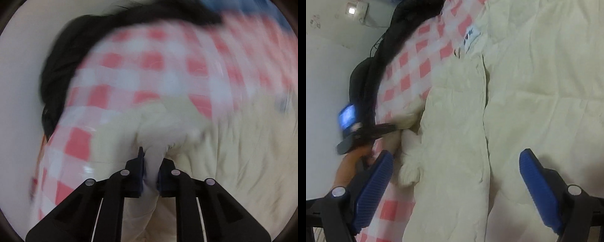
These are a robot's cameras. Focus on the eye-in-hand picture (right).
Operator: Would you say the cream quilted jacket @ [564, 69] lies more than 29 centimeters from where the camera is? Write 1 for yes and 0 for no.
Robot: 0
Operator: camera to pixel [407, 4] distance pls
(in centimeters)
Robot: 71.8 centimeters
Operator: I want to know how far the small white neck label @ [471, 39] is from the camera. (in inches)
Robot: 16.5 inches
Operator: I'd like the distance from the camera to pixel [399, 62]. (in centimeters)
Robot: 73.2 centimeters
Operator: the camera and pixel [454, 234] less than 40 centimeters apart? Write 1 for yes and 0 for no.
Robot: 1
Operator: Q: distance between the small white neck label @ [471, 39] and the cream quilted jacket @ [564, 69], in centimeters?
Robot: 31.5 centimeters
